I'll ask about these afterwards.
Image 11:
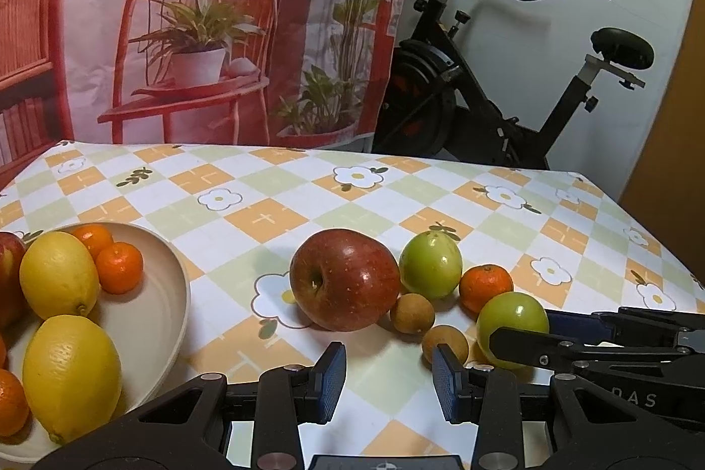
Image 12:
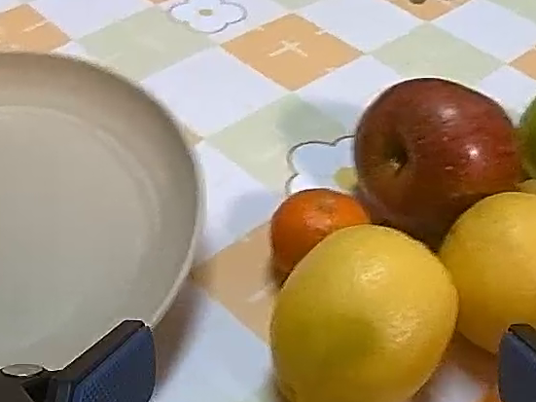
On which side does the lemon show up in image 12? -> Right.
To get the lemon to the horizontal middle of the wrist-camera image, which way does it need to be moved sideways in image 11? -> Right.
